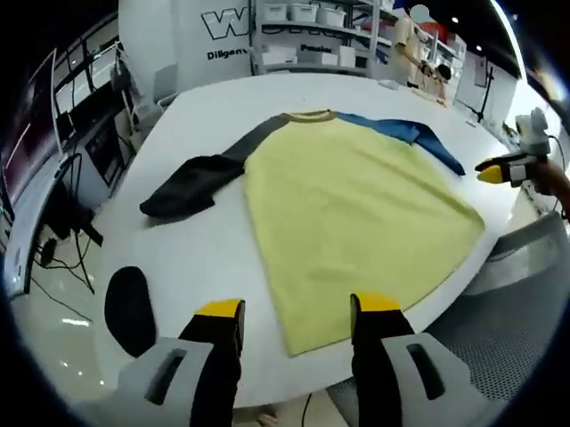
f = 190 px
### Does the gap between the lens and the dark sleeve at [198, 178] exceed 15cm?
(1) Yes
(2) No
(1) Yes

### How far into the scene is the spread garment at [347, 223], counting from the camera?
(1) 14.5cm
(2) 6.9cm
(3) 10.0cm
(4) 21.0cm
(4) 21.0cm

### Please estimate how far the spot at [423, 304] lies from the spot at [377, 78].
(1) 35.3cm
(2) 322.0cm
(3) 73.7cm
(4) 154.1cm
(4) 154.1cm

### Checking: how far is the white table at [208, 111] from my camera right now?
(1) 142.3cm
(2) 81.2cm
(3) 46.3cm
(4) 249.5cm
(3) 46.3cm

### What's the straight distance from the spread garment at [347, 223] over to the spot at [310, 84]?
(1) 362.5cm
(2) 123.3cm
(3) 211.4cm
(4) 71.9cm
(4) 71.9cm

### farther from camera: the spot at [365, 253] or the spot at [310, 84]?
(1) the spot at [365, 253]
(2) the spot at [310, 84]
(2) the spot at [310, 84]

